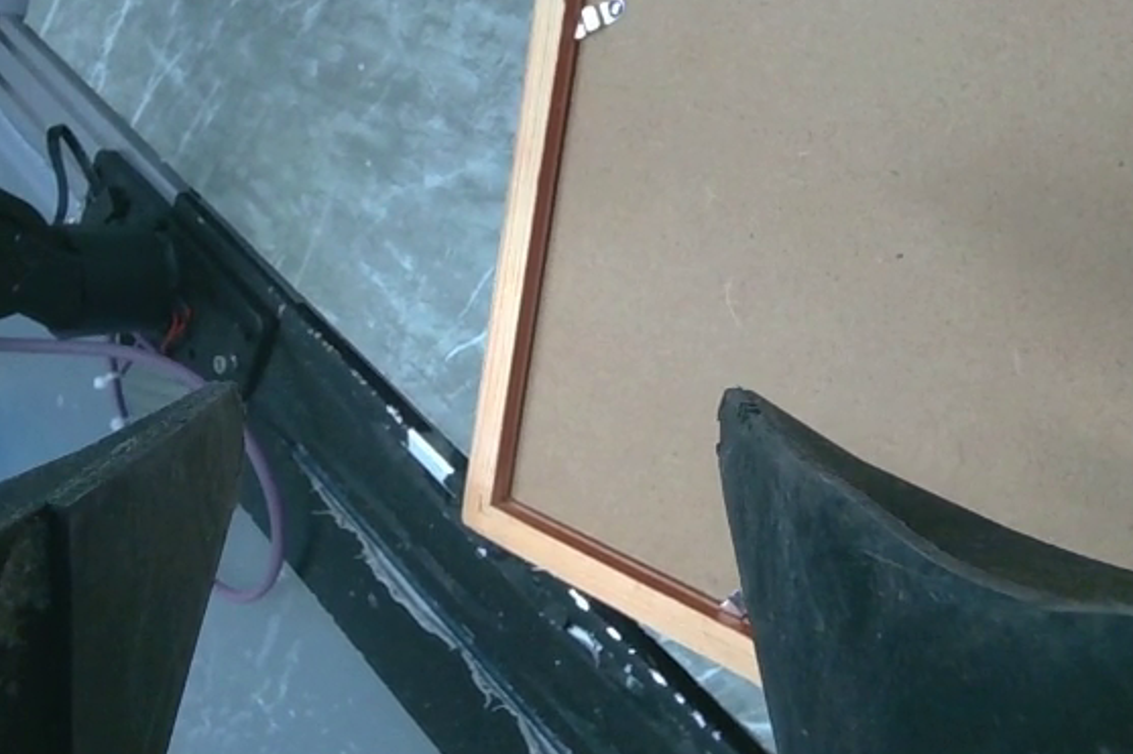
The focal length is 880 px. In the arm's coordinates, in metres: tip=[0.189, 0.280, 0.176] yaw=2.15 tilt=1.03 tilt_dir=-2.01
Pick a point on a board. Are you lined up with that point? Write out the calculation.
Board: at (936, 183)
Where the gripper would land if it went straight down: (831, 335)
Offset right in the picture ~ 0.028 m
Offset up in the picture ~ 0.044 m
Picture right, in the arm's axes = (cos(yaw), sin(yaw)) = (cos(2.15), sin(2.15)) = (-0.547, 0.837)
Picture up, in the arm's axes = (-sin(yaw), cos(yaw)) = (-0.837, -0.547)
Move = offset right * picture right + offset up * picture up = 0.028 * (-0.547, 0.837) + 0.044 * (-0.837, -0.547) = (-0.052, -0.001) m
Target = tip + move = (0.189, 0.280) + (-0.052, -0.001) = (0.137, 0.279) m
Distance to move = sqrt((-0.052)**2 + (-0.001)**2) = 0.052 m
Lined up (within 0.02 m)? 0.052 >= 0.02, so no
